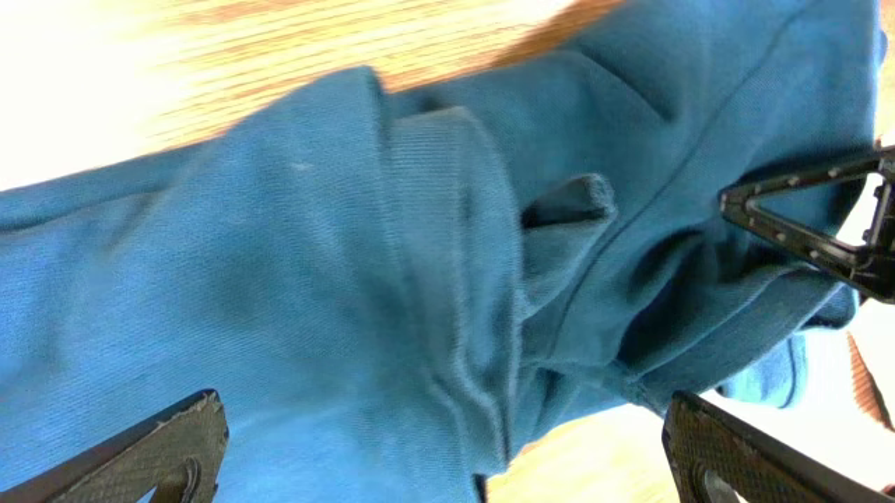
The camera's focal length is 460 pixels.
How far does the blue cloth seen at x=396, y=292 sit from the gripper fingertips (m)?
0.054 m
